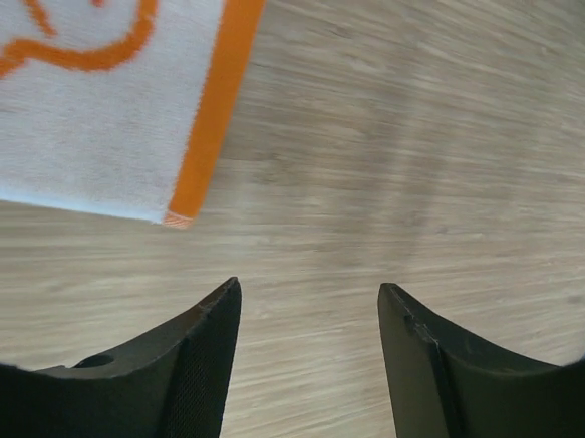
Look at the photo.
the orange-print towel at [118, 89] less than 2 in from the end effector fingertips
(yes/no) No
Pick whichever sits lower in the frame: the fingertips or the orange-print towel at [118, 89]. The fingertips
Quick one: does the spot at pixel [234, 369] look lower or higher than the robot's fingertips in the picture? Lower
